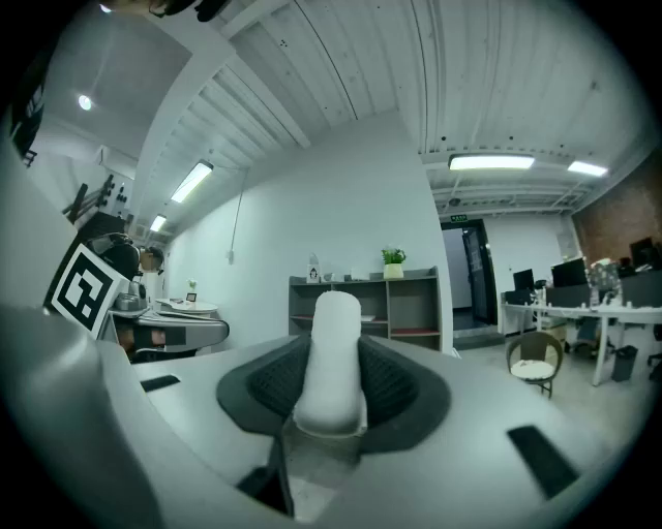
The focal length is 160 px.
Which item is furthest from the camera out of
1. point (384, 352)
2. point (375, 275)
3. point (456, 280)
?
point (456, 280)

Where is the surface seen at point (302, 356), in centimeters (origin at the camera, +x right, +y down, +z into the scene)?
(-1.9, 6.2, 9.1)

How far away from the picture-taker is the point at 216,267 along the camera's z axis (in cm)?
161.8

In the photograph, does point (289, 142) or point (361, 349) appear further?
point (289, 142)

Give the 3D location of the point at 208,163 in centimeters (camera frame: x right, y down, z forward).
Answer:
(-133.5, -106.7, 125.8)

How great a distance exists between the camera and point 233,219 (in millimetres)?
1662

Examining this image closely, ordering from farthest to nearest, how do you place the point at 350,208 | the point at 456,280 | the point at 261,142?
the point at 456,280
the point at 261,142
the point at 350,208

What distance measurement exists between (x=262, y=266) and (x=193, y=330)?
1.267 metres

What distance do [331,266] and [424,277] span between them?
56.4 cm

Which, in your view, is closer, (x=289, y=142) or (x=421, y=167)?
(x=421, y=167)

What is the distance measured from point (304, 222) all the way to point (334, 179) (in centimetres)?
42.6

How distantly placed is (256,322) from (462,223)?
4.106 metres

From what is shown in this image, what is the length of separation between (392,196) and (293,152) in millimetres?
1255

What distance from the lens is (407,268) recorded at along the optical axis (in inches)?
32.67

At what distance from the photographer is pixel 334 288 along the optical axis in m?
0.884

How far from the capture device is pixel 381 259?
2.949 feet

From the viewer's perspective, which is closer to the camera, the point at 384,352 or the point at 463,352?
the point at 384,352

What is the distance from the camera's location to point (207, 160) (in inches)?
61.48

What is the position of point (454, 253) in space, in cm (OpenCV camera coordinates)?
(324.4, -22.2, 349.8)

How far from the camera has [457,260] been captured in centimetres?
344.5

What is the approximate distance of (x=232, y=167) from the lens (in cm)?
179.7

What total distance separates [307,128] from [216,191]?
1843mm

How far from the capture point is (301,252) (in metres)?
1.146
